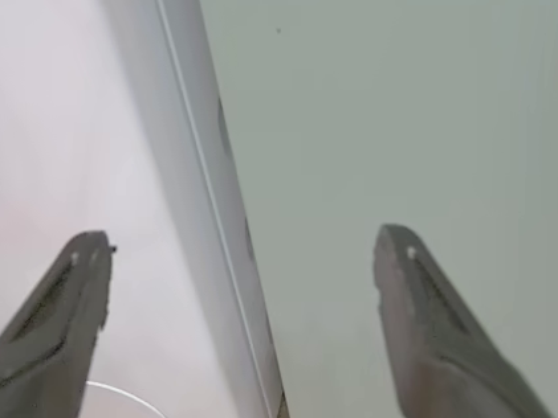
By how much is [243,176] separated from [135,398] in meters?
0.241

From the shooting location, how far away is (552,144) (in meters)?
0.275

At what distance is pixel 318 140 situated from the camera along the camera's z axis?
0.292 m

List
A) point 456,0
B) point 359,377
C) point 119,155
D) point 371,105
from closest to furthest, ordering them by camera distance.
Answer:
1. point 456,0
2. point 371,105
3. point 119,155
4. point 359,377

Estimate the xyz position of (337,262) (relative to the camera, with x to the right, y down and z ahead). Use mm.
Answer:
(30, 28, 346)

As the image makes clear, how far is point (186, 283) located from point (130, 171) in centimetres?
8.5

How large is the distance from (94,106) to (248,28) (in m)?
0.086

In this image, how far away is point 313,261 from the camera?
34.9 cm

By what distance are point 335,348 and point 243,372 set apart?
3.40 inches

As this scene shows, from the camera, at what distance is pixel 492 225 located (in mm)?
311

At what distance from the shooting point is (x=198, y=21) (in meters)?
0.286

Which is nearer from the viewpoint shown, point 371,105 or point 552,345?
point 371,105

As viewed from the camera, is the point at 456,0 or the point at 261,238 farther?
the point at 261,238

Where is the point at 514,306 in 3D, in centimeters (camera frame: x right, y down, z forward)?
(12.0, 5.0, 34.6)

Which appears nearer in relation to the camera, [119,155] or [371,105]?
[371,105]

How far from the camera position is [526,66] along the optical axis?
252 millimetres

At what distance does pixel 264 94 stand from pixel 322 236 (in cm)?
8.9

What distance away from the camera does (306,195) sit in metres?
0.317

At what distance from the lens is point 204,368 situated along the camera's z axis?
0.432 meters

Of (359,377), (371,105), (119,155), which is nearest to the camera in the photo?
(371,105)

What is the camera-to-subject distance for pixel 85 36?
26.8 cm

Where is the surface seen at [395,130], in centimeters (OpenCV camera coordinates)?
(5.0, -3.4, 28.2)

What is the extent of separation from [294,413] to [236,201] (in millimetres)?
173
